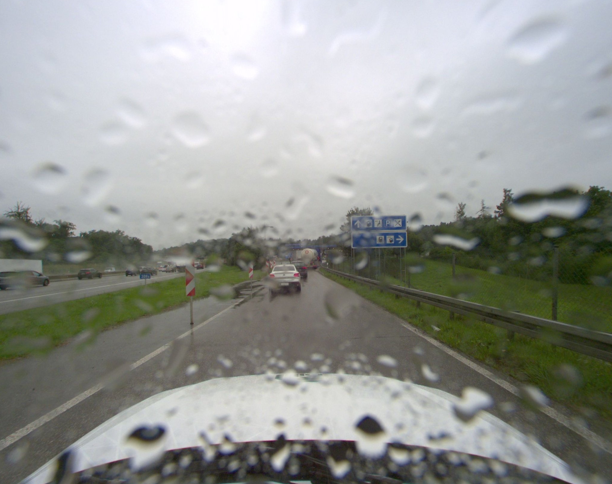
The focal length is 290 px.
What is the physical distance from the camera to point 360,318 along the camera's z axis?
25.5 ft

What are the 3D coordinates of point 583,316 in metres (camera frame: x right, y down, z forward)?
(28.84, 7.68, 30.91)

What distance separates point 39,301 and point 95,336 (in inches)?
167

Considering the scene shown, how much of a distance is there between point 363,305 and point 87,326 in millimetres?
8116

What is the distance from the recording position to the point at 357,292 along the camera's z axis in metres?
14.7

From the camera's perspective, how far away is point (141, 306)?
1127cm

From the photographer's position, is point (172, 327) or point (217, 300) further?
point (217, 300)

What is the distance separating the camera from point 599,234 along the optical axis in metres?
62.5

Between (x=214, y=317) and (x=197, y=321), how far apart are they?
0.45 m

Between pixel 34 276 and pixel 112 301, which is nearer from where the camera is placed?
pixel 34 276

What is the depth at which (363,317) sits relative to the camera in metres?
7.89

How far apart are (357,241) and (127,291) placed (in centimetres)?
1645

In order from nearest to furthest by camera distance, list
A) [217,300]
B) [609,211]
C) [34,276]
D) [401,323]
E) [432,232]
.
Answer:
1. [34,276]
2. [401,323]
3. [217,300]
4. [432,232]
5. [609,211]

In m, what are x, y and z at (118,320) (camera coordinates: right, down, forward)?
(-5.30, 2.19, 7.86)

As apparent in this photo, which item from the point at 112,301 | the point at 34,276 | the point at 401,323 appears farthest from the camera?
the point at 112,301

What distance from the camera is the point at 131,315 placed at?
864 centimetres

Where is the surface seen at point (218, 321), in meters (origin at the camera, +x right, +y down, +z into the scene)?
(-2.38, 2.13, 7.63)

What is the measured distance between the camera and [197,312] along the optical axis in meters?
7.54

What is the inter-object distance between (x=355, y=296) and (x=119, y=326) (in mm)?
8840

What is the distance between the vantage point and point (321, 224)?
24.2 meters

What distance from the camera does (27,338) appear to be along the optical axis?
2.93 meters

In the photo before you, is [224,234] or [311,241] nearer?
[224,234]

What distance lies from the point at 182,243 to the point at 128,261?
28.7ft
